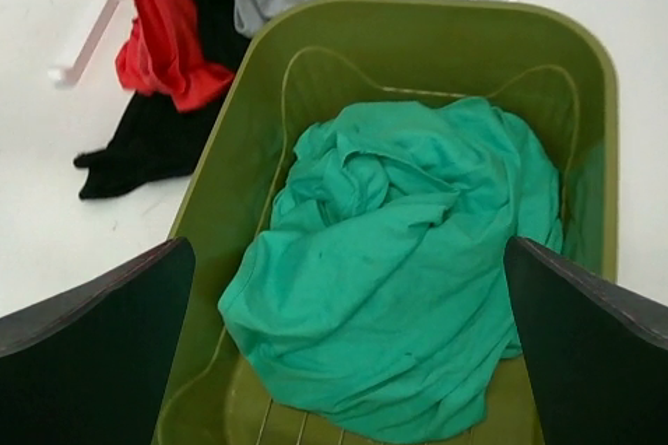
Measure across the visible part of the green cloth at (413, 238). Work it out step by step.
Actual span ≈ 28.4 cm
Opposite edges: (326, 417), (481, 99)
Span in pixels = √((481 − 326)² + (417 − 99)²) = 354 px
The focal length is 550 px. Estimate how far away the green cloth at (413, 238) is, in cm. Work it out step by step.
Depth = focal length × actual span ÷ span in pixels = 550 × 28.4 ÷ 354 = 44.1 cm
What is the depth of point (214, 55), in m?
0.548
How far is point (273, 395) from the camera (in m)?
0.428
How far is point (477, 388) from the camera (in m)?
0.393
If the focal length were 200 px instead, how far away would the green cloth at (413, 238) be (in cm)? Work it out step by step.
Depth = focal length × actual span ÷ span in pixels = 200 × 28.4 ÷ 354 = 16.0 cm
